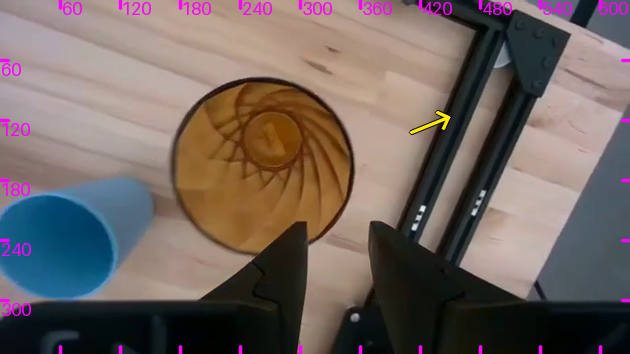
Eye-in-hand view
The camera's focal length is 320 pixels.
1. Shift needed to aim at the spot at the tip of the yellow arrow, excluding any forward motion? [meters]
Right 0.123 m / up 0.003 m
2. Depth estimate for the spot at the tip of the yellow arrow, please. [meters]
~0.312 m
